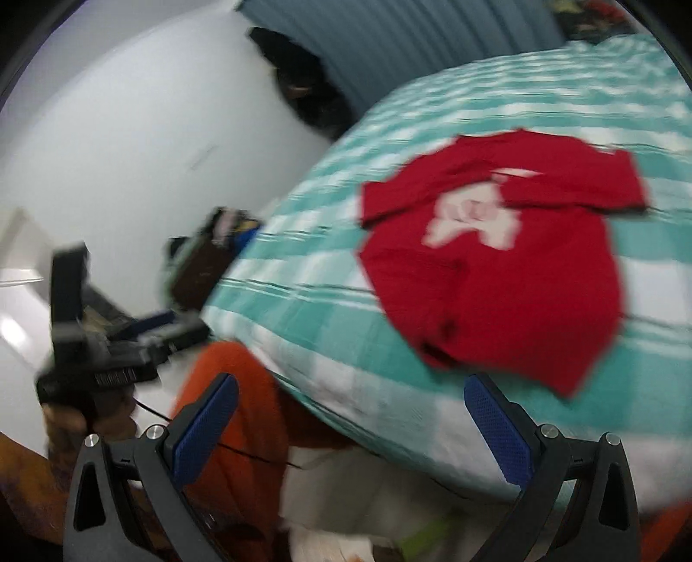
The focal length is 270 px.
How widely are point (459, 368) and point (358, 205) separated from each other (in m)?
0.411

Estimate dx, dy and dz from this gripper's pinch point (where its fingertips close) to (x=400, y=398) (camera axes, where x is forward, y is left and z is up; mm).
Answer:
(109, -47, -59)

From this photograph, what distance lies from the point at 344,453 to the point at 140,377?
0.738 m

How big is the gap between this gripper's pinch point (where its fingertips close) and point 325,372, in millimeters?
194

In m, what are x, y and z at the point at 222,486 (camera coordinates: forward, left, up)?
(0.240, 0.156, -0.233)

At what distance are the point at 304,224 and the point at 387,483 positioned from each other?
2.356 feet

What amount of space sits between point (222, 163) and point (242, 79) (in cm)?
91.9

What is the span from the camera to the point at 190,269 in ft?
4.237

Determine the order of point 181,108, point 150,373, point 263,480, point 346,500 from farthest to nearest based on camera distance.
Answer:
1. point 181,108
2. point 346,500
3. point 263,480
4. point 150,373

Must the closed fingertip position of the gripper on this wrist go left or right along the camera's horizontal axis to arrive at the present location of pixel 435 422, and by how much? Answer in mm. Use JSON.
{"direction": "right", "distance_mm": 76}

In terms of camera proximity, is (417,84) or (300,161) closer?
(417,84)

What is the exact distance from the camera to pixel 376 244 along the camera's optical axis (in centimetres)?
37.8

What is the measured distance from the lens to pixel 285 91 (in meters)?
1.877

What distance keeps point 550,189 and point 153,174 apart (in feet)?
7.022

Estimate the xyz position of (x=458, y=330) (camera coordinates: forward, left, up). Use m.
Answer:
(0.218, -0.094, -0.029)

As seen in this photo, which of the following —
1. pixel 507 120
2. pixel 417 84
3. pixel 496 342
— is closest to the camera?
pixel 496 342

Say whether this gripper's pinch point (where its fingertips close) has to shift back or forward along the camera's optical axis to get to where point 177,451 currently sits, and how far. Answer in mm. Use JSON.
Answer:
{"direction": "back", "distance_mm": 68}

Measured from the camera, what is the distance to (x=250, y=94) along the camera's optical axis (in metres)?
1.752

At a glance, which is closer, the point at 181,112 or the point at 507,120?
the point at 507,120

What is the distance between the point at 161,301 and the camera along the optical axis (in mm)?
1530

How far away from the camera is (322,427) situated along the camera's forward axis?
1.572 ft

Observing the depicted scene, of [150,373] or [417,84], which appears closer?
[150,373]

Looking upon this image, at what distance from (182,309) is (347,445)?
123.1cm

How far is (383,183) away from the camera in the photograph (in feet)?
1.604

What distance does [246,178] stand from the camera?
1897 millimetres

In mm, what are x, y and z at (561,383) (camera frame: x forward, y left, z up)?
(142, -155, -63)

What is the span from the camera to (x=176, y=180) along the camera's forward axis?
1.506 metres
